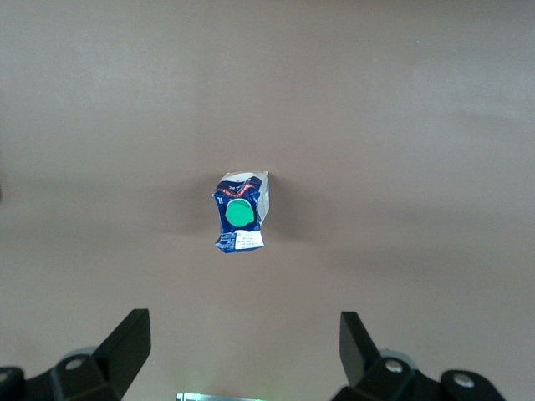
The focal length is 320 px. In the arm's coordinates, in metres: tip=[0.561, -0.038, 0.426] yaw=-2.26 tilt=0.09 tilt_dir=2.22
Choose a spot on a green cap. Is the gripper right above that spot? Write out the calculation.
Green cap: pixel (238, 213)
Where the gripper would land: (264, 198)
Gap right in the picture ~ -0.028 m
Gap up in the picture ~ 0.001 m
Picture right, in the arm's axes = (cos(yaw), sin(yaw)) = (cos(-2.26), sin(-2.26)) = (-0.636, -0.772)
Picture up, in the arm's axes = (-sin(yaw), cos(yaw)) = (0.772, -0.636)
Move = gap right * picture right + gap up * picture up = -0.028 * (-0.636, -0.772) + 0.001 * (0.772, -0.636) = (0.019, 0.021) m
New position = tip + move = (0.561, -0.038) + (0.019, 0.021) = (0.580, -0.017) m
Length of the move = sqrt(0.019**2 + 0.021**2) = 0.028 m
Lined up (within 0.02 m)? 0.028 >= 0.02, so no
